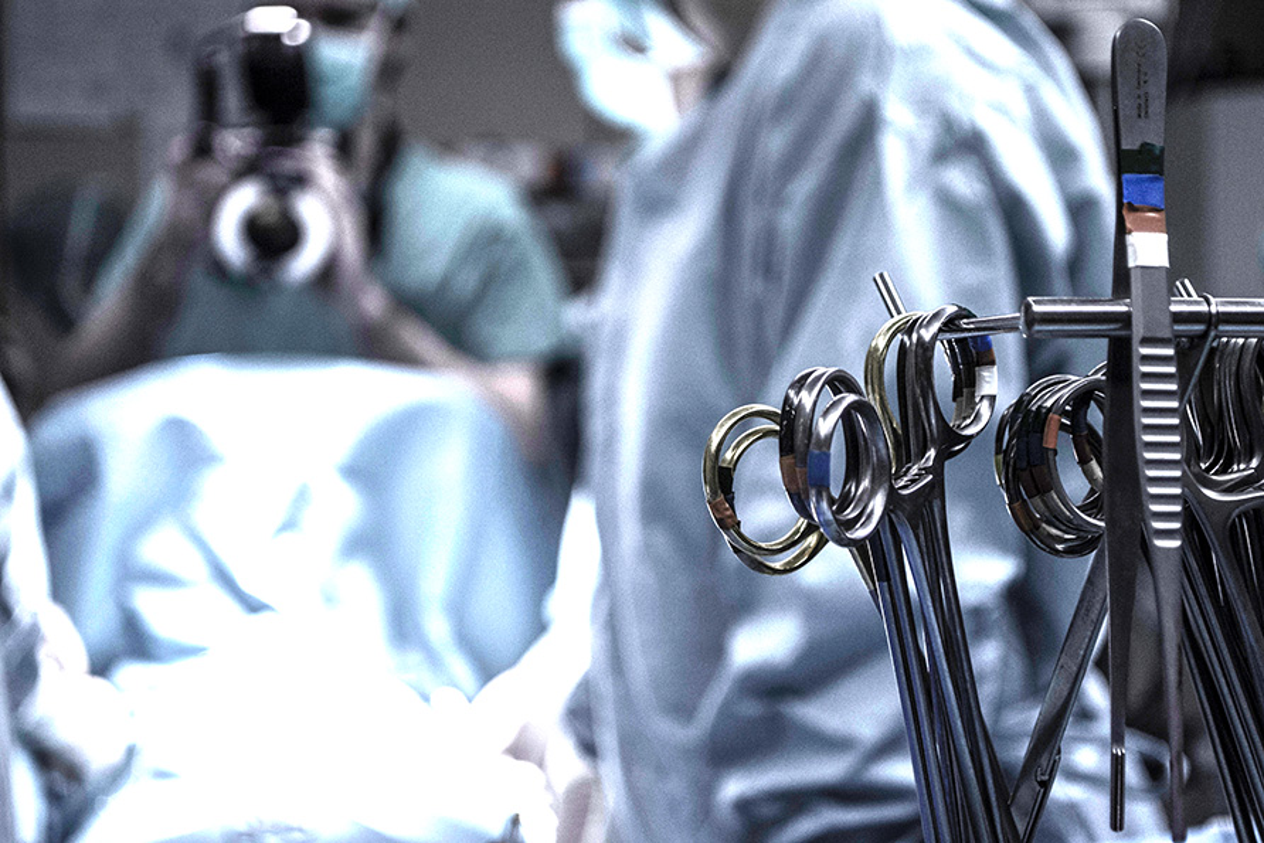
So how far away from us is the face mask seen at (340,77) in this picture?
227.1 cm
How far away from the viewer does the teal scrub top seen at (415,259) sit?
235.9 cm
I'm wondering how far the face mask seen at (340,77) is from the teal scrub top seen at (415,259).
24.3 cm
